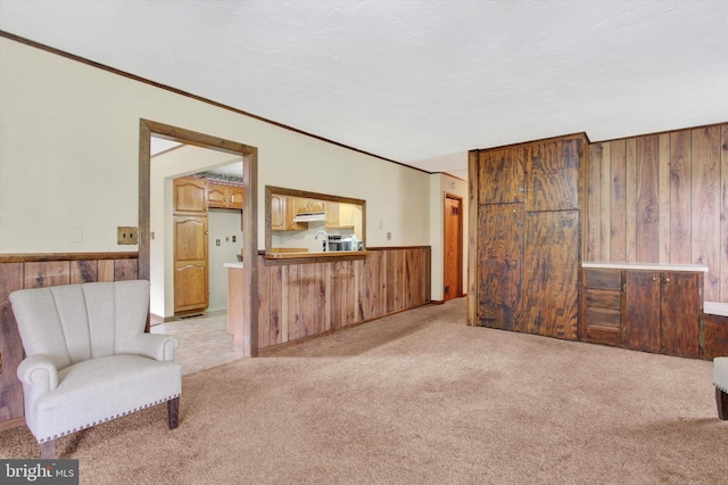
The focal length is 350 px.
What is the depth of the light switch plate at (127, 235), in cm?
263.1
